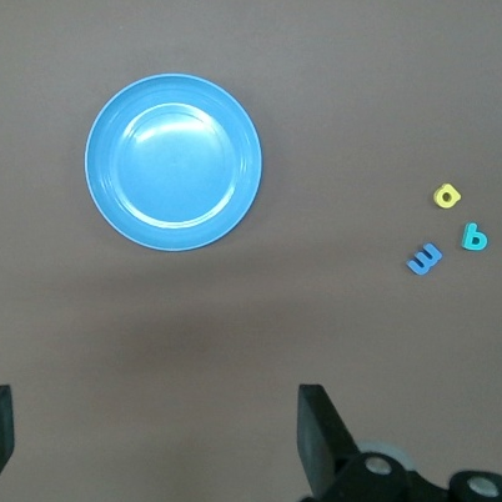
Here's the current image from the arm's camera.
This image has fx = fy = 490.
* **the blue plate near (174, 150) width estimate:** 20 centimeters
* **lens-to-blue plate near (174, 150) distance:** 56 centimeters
